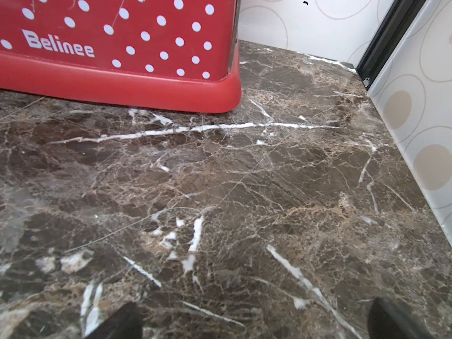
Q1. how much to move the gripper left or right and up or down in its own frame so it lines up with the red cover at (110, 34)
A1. 10.8 cm to the left, 9.7 cm up

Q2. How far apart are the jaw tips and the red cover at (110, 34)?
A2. 19.6 cm

